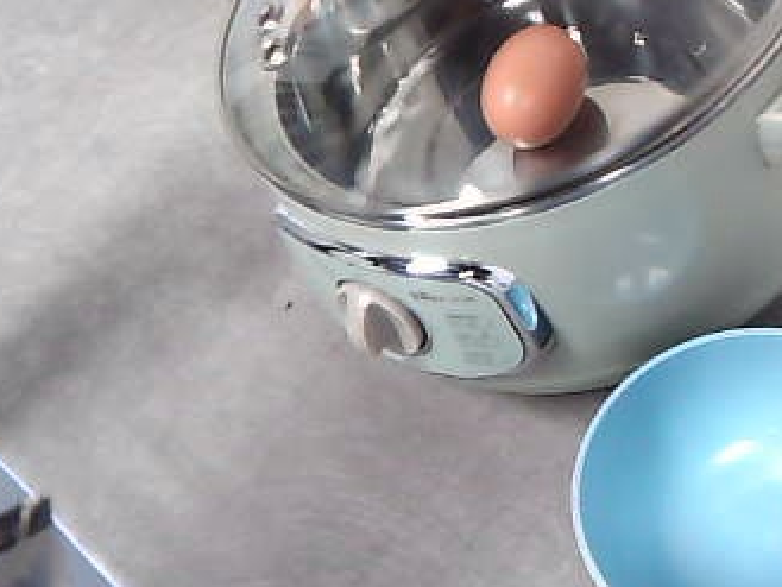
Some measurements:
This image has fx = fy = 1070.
The distance from the fingertips to the shiny pot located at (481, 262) is 24 cm.
The distance from the fingertips to the egg located at (540, 72) is 34 cm.
